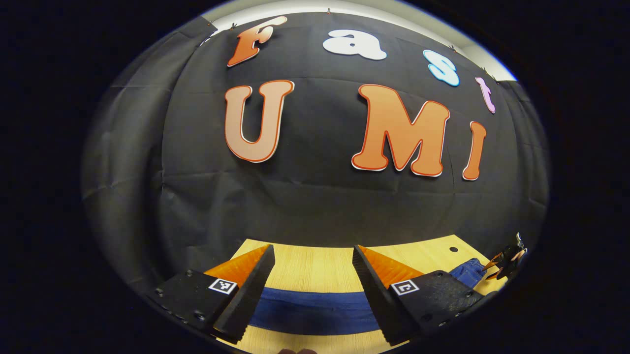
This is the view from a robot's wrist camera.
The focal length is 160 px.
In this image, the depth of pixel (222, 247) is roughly 0.60 m.
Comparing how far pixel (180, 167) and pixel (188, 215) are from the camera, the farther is pixel (188, 215).
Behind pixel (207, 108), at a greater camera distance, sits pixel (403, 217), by 0.11 m.
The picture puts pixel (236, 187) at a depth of 0.54 m.
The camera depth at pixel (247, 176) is 0.52 m.
